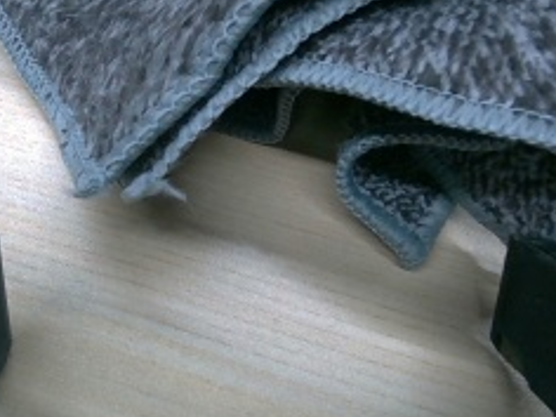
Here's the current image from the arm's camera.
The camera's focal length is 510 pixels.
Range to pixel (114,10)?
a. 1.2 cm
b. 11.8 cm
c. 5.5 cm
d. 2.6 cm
b.
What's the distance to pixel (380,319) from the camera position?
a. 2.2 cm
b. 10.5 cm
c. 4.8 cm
b.
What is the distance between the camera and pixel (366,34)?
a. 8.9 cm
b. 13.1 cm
a.
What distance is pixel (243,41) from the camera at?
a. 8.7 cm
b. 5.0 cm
a.
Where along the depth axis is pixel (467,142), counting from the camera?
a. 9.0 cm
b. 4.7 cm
a.
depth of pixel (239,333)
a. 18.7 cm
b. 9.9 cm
b.
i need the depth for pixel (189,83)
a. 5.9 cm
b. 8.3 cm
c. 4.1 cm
b.
